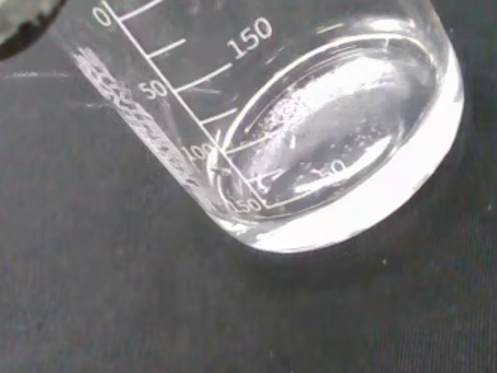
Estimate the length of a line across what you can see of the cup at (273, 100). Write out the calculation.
Physical span ≈ 7.7 cm
Edge pixels: (105, 100), (463, 100)
Span in pixels = 463 - 105 = 358 px
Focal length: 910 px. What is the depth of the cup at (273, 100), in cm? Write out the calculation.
Distance = focal length * physical span / span in pixels = 910 * 7.7 / 358 = 19.6 cm
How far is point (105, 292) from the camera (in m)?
0.24
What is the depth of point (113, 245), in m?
0.25
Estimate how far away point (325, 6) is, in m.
0.17
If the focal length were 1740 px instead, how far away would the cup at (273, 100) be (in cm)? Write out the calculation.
Distance = focal length * physical span / span in pixels = 1740 * 7.7 / 358 = 37.4 cm
